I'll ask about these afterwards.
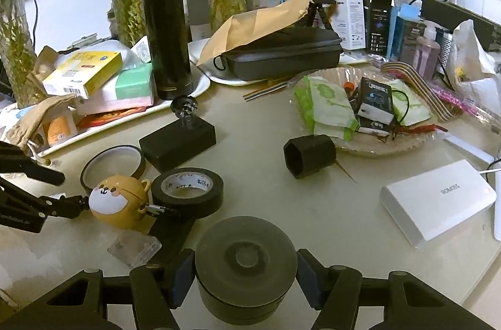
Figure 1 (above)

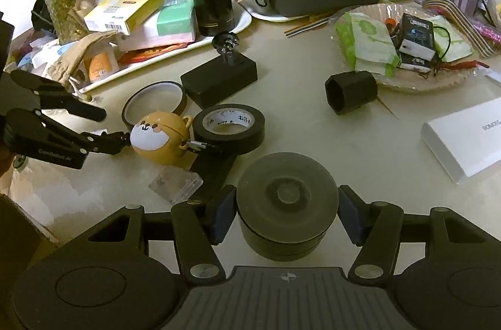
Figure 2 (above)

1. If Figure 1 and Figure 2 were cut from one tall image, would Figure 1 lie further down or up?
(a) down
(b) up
(b) up
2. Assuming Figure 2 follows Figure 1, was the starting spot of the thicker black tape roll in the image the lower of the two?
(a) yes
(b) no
(a) yes
